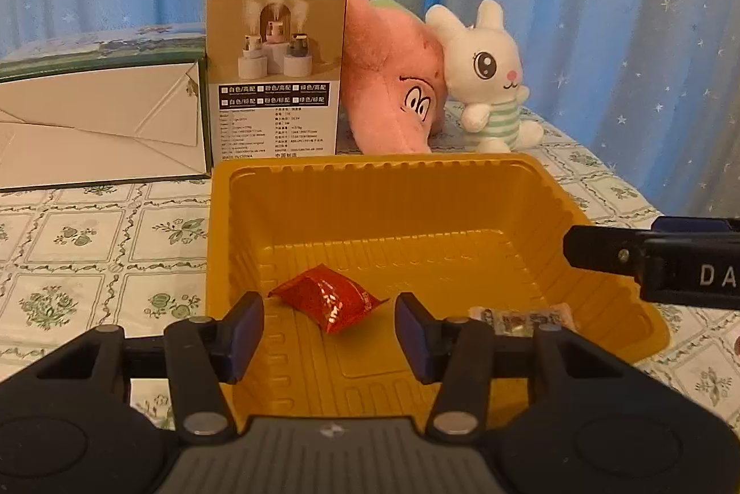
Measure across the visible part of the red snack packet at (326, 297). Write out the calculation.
Actual size ≈ 3.4 cm
Edge pixels: (313, 320), (340, 274)
Size in the image = √((340 − 313)² + (320 − 274)²) = 53 px
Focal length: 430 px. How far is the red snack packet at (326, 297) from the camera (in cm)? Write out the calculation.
Distance from the camera = focal length × actual size / size in the image = 430 × 3.4 / 53 = 27.6 cm
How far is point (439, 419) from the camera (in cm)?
6.1
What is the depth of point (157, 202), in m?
0.380
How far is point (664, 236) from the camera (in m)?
0.120
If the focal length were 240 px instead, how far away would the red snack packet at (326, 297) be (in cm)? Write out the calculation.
Distance from the camera = focal length × actual size / size in the image = 240 × 3.4 / 53 = 15.4 cm
